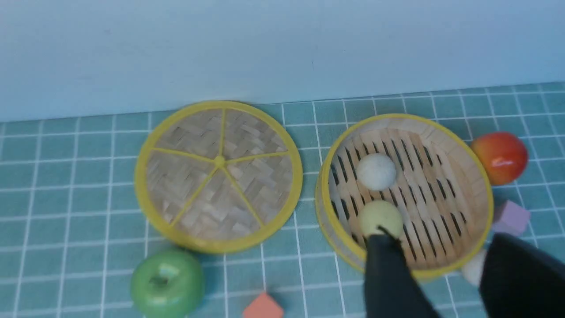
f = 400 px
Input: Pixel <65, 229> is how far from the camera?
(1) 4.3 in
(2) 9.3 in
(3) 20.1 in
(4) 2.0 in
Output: (3)
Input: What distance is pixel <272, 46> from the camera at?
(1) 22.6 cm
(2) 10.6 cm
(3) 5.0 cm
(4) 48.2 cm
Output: (4)
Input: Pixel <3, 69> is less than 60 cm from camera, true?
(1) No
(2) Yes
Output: (2)
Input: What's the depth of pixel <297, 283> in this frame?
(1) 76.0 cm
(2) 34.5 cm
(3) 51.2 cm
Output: (3)
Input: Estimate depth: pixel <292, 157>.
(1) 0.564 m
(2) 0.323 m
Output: (1)
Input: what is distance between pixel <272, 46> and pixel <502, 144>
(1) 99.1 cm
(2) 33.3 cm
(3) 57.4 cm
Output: (2)
